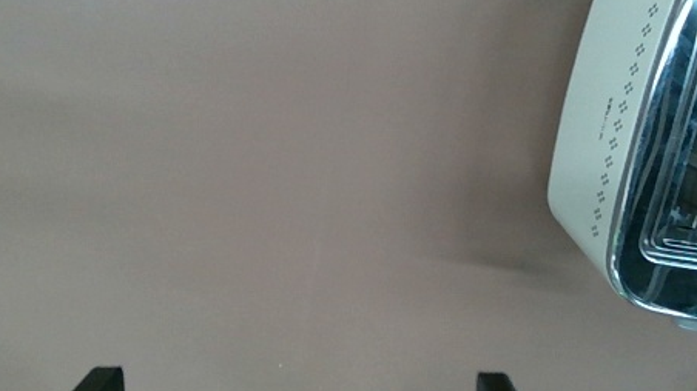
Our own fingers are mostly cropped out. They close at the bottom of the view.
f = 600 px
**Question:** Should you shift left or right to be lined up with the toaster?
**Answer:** Right

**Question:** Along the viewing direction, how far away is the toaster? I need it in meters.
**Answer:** 0.418 metres

